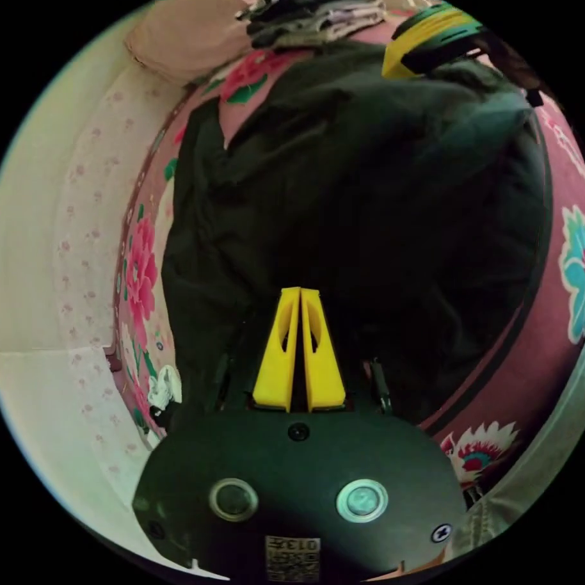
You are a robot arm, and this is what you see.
Seen from the camera, the spot at (239, 272) lies at a depth of 24 centimeters.
Relative to the camera, the spot at (189, 223) sits at a depth of 31 centimeters.
The depth gap between the spot at (458, 287) and the farther spot at (147, 238) is 47 centimeters.
The spot at (255, 251) and the spot at (421, 309) differ in depth, and the closer of them is the spot at (421, 309).
Measured from the camera, the spot at (204, 233) is 28 centimeters away.
Measured in 3D, the distance from the spot at (189, 223) to the spot at (255, 251) is 19 centimeters.
distance from the spot at (421, 309) to the spot at (204, 233) is roughly 31 centimeters
